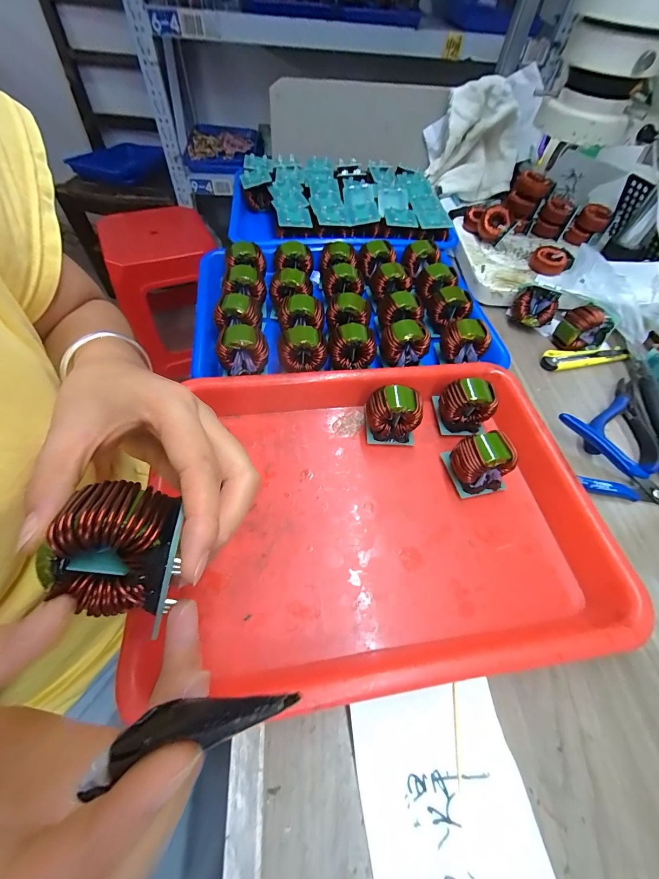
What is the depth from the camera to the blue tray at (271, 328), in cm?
39.9
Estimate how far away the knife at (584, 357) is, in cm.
40.1
